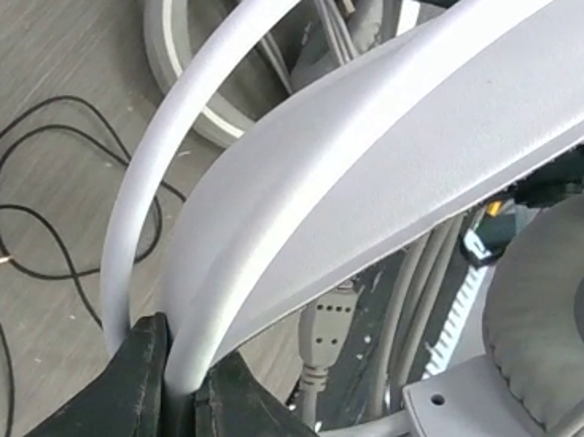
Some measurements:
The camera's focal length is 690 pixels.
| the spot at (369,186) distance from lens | 113 millimeters |
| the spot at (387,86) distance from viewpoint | 99 millimeters |
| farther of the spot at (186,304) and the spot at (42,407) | the spot at (42,407) |
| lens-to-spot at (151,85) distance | 483 millimeters |
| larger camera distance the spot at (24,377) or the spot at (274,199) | the spot at (24,377) |
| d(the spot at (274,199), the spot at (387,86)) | 22 millimeters |
